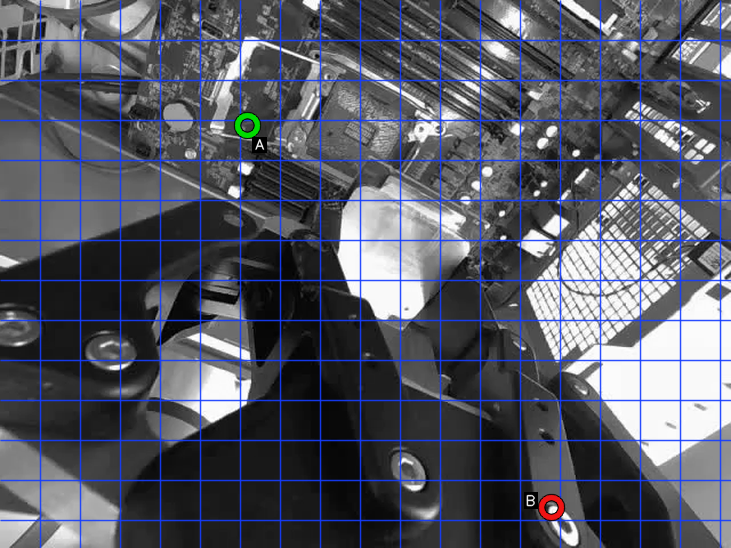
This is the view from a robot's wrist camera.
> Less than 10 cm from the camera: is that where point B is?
Yes.
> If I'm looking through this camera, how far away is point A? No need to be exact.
31 cm.
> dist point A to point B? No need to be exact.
30 cm.
